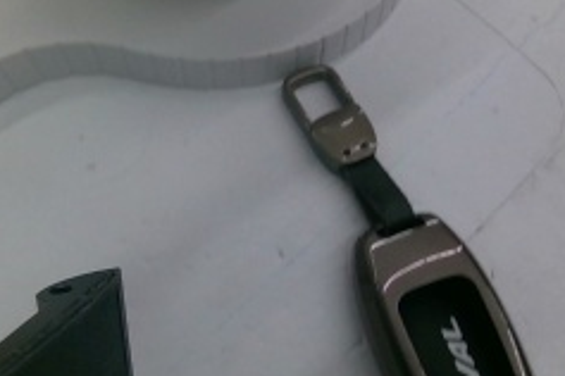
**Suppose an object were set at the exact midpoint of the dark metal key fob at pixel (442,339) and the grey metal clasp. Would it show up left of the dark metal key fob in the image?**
yes

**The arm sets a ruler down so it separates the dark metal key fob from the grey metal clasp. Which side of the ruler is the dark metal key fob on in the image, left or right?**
right

